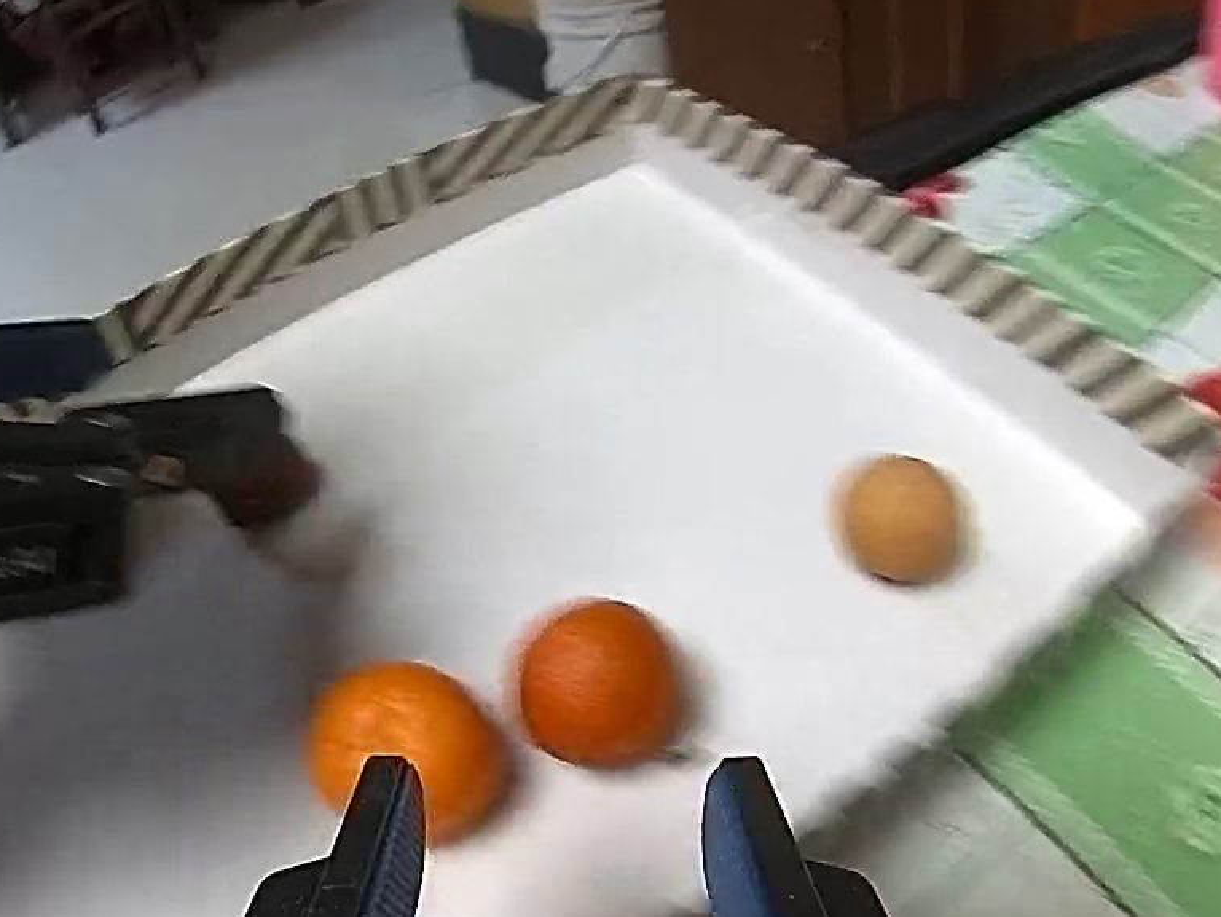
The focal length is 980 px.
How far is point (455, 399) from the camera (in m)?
0.261
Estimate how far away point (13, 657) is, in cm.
22.7
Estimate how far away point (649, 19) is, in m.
1.619
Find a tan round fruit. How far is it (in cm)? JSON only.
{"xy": [899, 520], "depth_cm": 18.9}
